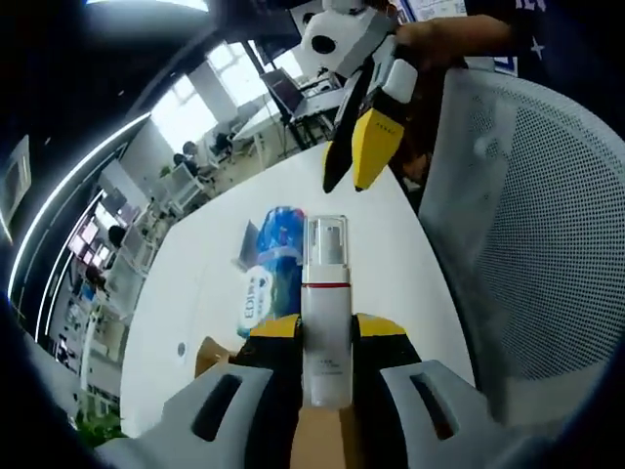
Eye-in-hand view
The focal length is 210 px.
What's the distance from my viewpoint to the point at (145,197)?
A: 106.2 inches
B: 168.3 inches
B
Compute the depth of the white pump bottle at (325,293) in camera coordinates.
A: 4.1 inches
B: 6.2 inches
A
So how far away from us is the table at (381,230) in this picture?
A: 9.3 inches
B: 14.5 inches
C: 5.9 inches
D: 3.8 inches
B
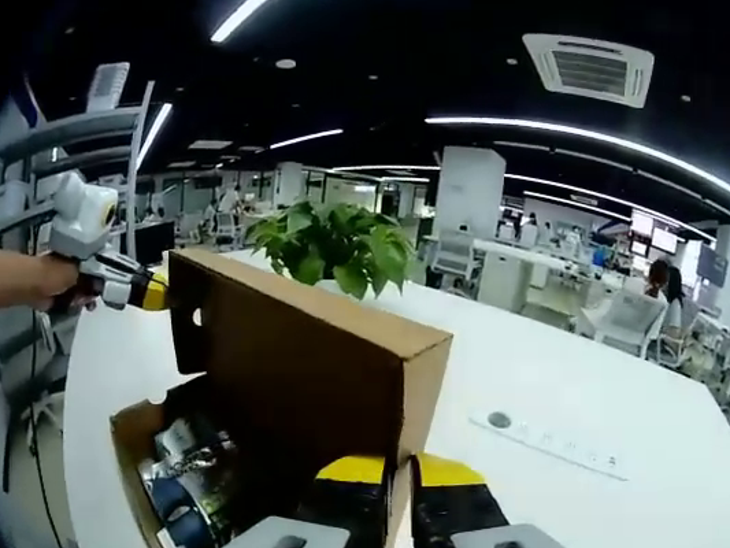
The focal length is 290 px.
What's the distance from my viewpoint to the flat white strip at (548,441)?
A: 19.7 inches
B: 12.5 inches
B
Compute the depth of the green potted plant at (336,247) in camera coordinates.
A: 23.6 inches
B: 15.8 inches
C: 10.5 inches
A
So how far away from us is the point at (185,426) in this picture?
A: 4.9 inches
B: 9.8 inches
B
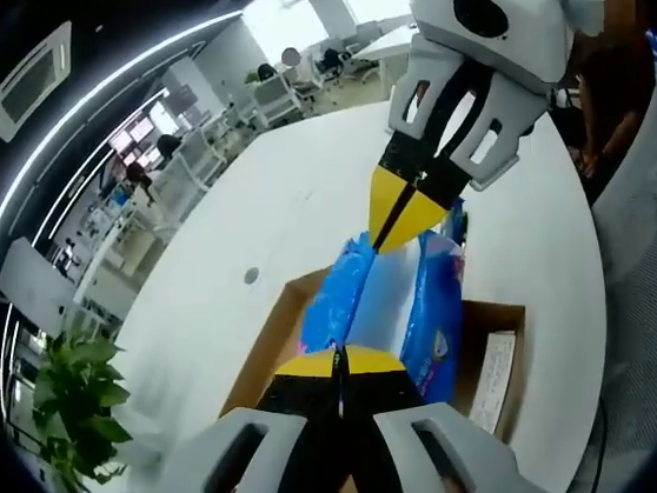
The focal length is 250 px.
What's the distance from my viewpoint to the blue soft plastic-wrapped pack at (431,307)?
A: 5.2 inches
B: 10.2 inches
A
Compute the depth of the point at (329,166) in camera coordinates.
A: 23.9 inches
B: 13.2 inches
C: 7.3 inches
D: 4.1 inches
A
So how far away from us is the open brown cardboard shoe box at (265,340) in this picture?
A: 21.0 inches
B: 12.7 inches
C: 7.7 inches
B
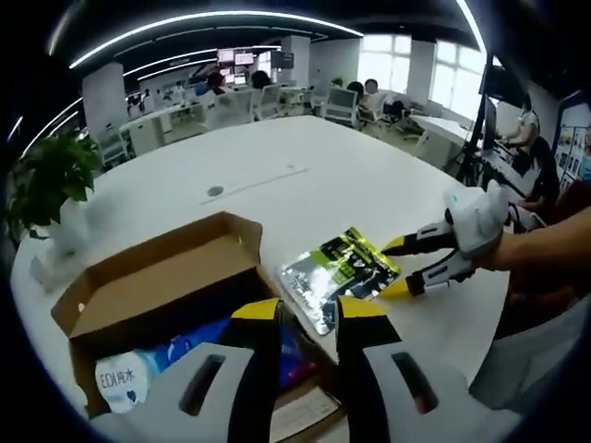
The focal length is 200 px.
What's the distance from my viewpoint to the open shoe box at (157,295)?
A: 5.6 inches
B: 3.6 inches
A
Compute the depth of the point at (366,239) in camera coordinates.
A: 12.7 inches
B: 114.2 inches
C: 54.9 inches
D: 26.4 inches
A
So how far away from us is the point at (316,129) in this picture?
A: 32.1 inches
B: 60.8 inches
A
